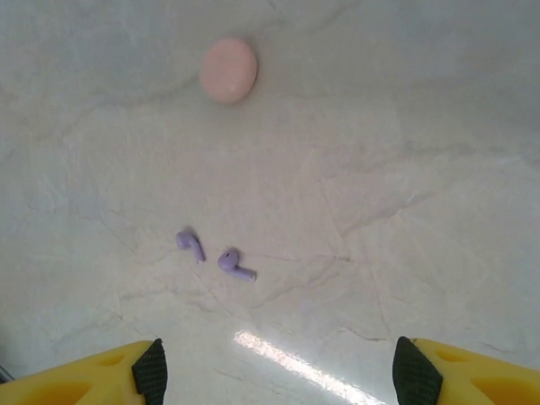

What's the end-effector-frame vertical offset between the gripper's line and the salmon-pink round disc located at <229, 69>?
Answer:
up: 5.3 centimetres
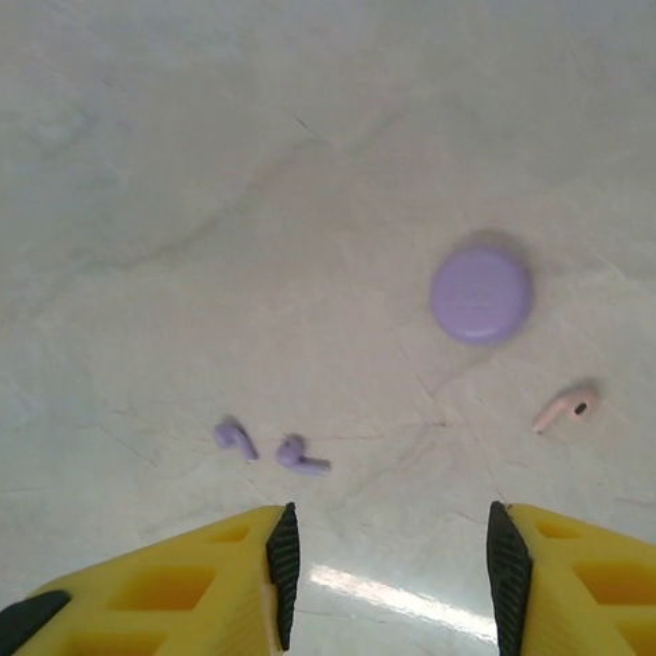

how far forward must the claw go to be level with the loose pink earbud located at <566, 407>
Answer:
14.8 centimetres
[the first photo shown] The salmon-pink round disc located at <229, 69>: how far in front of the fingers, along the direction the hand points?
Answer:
23.3 centimetres
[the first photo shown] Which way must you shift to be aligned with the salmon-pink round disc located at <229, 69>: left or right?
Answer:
left
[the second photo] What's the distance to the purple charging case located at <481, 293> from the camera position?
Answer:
25.7 centimetres
